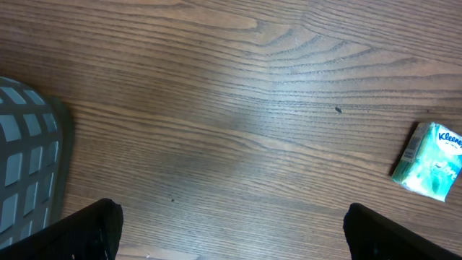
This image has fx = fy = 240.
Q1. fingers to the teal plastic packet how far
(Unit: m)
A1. Approximately 0.262m.

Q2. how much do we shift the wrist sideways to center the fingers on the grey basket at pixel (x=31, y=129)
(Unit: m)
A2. 0.155m to the left.

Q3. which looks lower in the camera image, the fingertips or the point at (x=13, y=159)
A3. The fingertips.

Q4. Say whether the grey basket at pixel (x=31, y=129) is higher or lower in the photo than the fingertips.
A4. Higher.

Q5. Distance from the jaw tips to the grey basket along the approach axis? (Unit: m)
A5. Approximately 0.091m.

